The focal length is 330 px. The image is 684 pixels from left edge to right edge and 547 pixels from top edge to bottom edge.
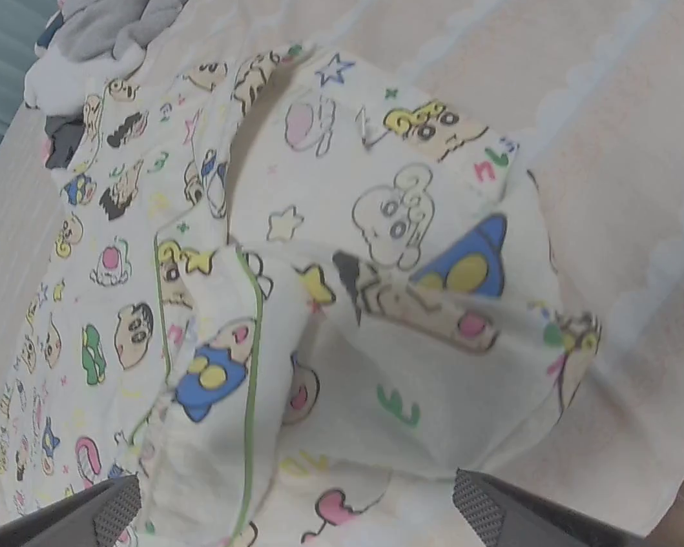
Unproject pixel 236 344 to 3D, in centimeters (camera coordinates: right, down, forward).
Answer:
(-4.6, 3.1, 13.8)

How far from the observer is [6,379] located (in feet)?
1.010

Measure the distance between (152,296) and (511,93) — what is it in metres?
0.236

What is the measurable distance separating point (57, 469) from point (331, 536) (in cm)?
26.8

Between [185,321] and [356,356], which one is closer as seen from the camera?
[356,356]

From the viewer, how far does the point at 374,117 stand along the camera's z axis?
17.0cm

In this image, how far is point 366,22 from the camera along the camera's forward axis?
0.657 ft

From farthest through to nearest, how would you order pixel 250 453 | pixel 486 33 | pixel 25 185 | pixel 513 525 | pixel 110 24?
pixel 25 185
pixel 110 24
pixel 486 33
pixel 250 453
pixel 513 525

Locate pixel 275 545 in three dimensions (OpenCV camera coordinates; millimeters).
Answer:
(-27, 125, 122)

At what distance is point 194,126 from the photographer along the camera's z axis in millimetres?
223

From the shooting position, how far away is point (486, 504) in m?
0.072

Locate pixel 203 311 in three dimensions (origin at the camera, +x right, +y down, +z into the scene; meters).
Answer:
(-0.071, 0.019, 0.163)

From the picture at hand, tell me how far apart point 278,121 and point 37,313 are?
322mm

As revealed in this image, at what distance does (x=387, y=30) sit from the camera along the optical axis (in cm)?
19.2

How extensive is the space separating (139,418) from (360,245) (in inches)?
6.67

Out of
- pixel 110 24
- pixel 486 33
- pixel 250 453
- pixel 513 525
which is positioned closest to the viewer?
pixel 513 525

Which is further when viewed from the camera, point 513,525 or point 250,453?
point 250,453

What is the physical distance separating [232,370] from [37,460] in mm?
318

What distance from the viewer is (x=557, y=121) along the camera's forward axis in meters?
0.139

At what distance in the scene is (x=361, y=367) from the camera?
4.77 inches

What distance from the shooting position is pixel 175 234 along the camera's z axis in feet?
0.633

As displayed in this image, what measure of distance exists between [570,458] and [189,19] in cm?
48.8

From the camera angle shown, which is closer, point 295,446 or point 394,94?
point 295,446
